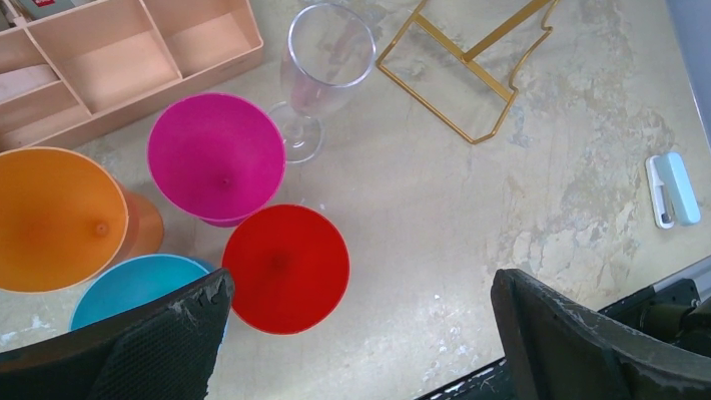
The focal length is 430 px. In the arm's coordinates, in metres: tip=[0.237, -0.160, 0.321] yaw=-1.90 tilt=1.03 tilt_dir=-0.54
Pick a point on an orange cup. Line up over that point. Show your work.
Orange cup: at (55, 223)
Where the gripper would land: (305, 275)
Offset right in the picture ~ -0.169 m
Offset up in the picture ~ 0.035 m
Picture right, in the arm's axes = (cos(yaw), sin(yaw)) = (cos(-1.90), sin(-1.90)) = (-0.323, -0.946)
Picture up, in the arm's axes = (-sin(yaw), cos(yaw)) = (0.946, -0.323)
Move = offset right * picture right + offset up * picture up = -0.169 * (-0.323, -0.946) + 0.035 * (0.946, -0.323) = (0.088, 0.149) m
Goal = tip + move = (0.237, -0.160) + (0.088, 0.149) = (0.325, -0.011) m
Distance to move = sqrt(0.088**2 + 0.149**2) = 0.173 m
Lined up before moving (within 0.02 m)? 0.173 >= 0.02, so no
